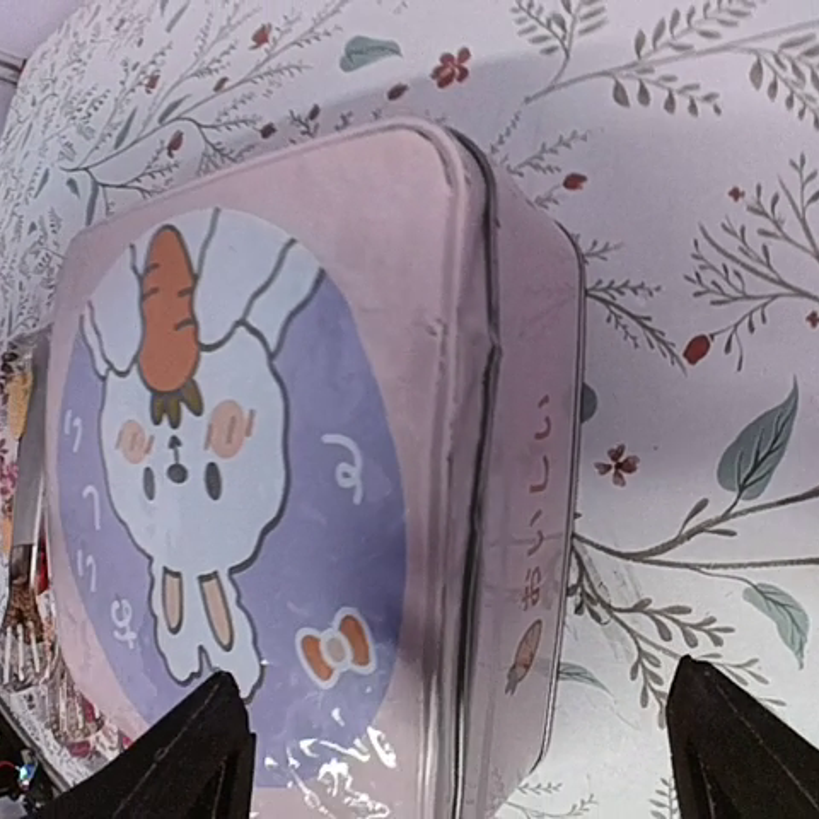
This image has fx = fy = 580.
**Question:** Q: in the end effector's frame, how should the end effector translate to align with the pink divided box at (316, 367), in m? Leave out the unit. Use signs: + is left and up.
**Answer:** 0.029, 0.044

**Question:** Along the line the hand is pointing, how far ahead of the fingertips does the pink divided box at (316, 367) lie, in m? Leave out the unit.
**Answer:** 0.048

